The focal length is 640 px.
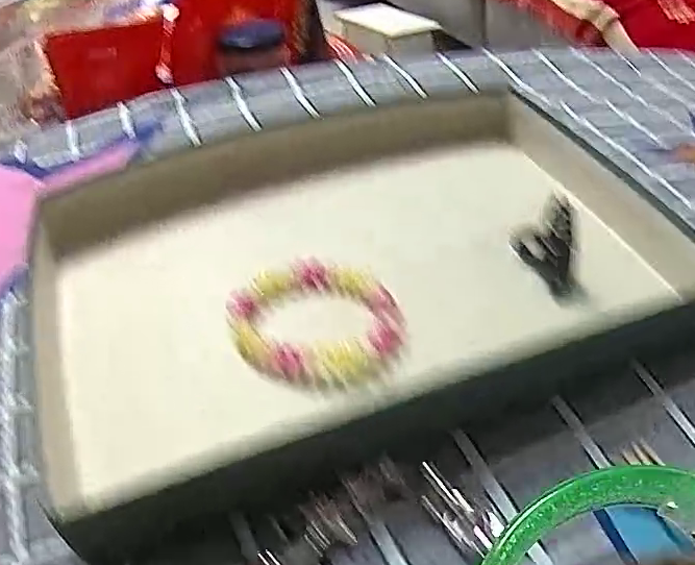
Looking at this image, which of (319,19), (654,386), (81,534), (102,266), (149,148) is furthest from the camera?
(319,19)

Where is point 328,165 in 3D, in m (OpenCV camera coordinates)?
(-0.013, -0.070, 0.378)

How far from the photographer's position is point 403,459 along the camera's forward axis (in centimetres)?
22.5

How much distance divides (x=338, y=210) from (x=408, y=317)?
0.093 meters

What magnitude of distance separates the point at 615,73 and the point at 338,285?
14.94 inches

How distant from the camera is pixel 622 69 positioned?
1.740 feet

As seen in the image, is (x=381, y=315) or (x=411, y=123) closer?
(x=381, y=315)

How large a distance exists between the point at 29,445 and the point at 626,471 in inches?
9.06

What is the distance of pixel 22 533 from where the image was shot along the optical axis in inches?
8.25

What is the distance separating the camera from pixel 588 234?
12.90 inches

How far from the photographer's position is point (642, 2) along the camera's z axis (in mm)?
1144

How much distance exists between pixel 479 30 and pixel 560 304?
1571mm

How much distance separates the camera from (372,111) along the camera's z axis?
0.377 m

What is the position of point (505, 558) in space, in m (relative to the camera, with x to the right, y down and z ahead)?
(0.031, 0.054, 0.116)

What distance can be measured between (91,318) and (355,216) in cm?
14.4

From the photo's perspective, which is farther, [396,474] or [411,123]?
[411,123]

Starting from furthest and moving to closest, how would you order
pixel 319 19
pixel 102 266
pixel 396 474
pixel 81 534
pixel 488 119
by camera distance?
pixel 319 19 → pixel 488 119 → pixel 102 266 → pixel 396 474 → pixel 81 534

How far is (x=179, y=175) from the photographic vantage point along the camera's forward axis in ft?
1.147

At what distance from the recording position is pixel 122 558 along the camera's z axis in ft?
0.651

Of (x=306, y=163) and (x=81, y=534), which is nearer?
(x=81, y=534)

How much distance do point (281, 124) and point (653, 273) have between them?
21.9 cm

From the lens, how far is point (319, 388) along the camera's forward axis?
249 mm

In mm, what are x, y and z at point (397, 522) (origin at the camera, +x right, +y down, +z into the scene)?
(16, 80, 205)
